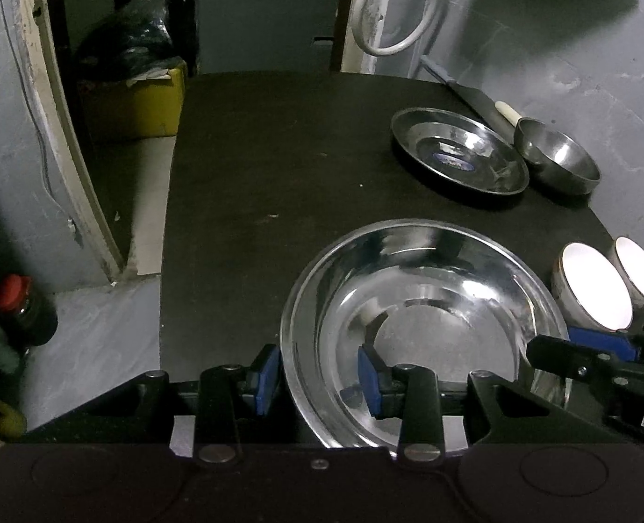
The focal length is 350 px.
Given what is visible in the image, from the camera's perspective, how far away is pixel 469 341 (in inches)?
7.94

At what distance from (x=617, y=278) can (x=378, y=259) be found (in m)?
0.23

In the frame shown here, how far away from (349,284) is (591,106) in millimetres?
415

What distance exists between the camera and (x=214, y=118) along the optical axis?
13.76 inches

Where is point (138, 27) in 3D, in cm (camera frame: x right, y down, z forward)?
(-81.3, -104.6, 113.5)

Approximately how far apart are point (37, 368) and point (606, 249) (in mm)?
1368

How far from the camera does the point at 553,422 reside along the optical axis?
60mm

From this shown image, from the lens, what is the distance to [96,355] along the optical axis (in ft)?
2.86

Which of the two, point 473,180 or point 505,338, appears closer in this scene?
point 505,338

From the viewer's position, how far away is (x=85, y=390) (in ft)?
2.60

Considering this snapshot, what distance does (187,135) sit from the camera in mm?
323

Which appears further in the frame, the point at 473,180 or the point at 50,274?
the point at 50,274

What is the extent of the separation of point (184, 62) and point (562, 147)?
1.54 metres

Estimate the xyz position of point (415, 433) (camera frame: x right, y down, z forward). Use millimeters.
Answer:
(19, 36, 64)

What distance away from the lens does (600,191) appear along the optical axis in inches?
13.27

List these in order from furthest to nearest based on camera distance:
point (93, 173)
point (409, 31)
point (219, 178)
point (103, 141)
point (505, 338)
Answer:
point (103, 141)
point (93, 173)
point (409, 31)
point (219, 178)
point (505, 338)

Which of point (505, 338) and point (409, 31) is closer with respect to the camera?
point (505, 338)

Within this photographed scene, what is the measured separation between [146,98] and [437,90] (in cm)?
138.6

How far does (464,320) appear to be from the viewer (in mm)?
210

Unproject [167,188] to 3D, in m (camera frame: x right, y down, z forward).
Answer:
(-0.638, -0.304, 1.325)

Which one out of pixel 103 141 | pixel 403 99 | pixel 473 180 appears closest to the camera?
pixel 473 180

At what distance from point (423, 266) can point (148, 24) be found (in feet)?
5.42

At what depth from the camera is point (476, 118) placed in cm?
44.5
